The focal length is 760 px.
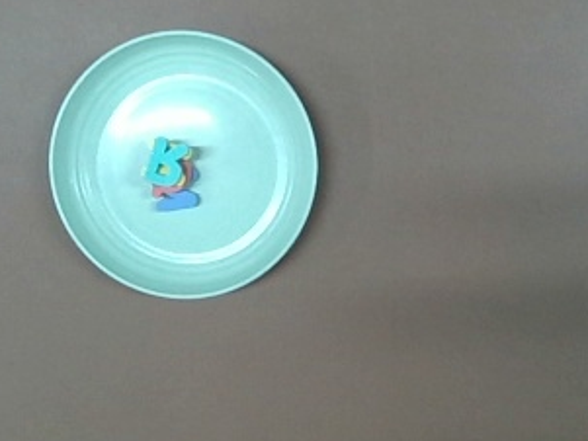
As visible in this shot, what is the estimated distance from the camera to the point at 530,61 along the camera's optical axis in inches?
22.60

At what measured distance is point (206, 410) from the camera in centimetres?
61.3

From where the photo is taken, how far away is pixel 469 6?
22.43 inches

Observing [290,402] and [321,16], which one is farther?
[290,402]

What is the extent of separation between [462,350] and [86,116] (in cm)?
34.4

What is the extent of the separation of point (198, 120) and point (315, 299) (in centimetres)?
16.7

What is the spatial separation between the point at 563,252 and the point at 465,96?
0.476 ft

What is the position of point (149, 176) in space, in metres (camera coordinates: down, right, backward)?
(-0.032, -0.105, -0.554)

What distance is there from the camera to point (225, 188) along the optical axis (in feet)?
1.92

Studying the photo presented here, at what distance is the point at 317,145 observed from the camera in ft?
1.92

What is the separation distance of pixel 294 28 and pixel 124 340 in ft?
0.92

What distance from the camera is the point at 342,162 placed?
58.6cm

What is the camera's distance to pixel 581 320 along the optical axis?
598mm

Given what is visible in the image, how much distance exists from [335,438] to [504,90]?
30.6cm

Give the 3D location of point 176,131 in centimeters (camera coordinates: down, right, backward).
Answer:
(-6.8, -9.0, -58.2)

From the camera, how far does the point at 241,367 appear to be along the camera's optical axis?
608mm

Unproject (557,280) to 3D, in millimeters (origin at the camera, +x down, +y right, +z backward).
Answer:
(47, 208, -594)

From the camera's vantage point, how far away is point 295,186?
22.60 inches

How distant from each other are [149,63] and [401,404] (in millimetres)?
333
